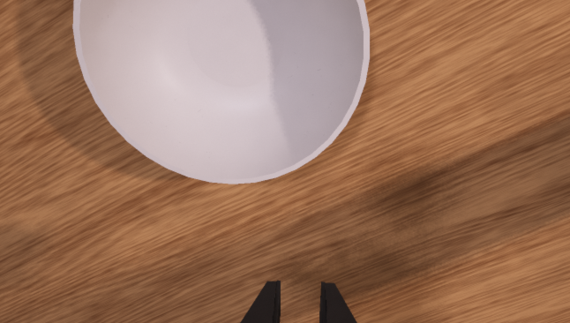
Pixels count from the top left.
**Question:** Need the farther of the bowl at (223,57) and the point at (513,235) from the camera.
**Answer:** the point at (513,235)

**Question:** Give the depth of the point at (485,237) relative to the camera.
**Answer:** 305 millimetres

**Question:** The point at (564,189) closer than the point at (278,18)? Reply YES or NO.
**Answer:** NO

